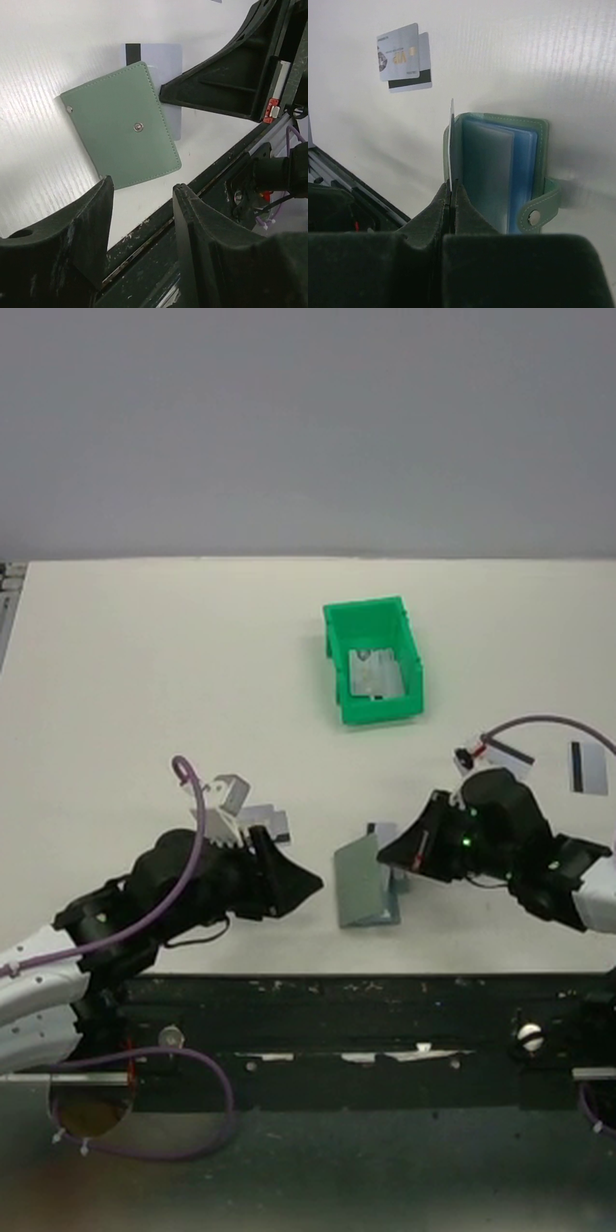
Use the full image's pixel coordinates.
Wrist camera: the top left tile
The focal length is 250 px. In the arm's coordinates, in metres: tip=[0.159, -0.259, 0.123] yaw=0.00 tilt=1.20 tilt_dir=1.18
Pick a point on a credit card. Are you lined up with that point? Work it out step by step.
Credit card: at (164, 56)
Going straight down, the gripper lands at: (64, 192)
Offset right in the picture ≈ 0.041 m
Offset up in the picture ≈ 0.113 m
Picture right, in the arm's axes = (cos(yaw), sin(yaw)) = (cos(0.00), sin(0.00)) = (1.000, 0.000)
Picture up, in the arm's axes = (-sin(yaw), cos(yaw)) = (0.000, 1.000)
Move = offset right × picture right + offset up × picture up = 0.041 × (1.000, 0.000) + 0.113 × (0.000, 1.000) = (0.041, 0.113) m
Goal = tip + move = (0.159, -0.259) + (0.041, 0.113) = (0.200, -0.146) m
Length of the move = √(0.041² + 0.113²) = 0.120 m
Lined up (within 0.02 m)? 0.120 ≥ 0.02, so no
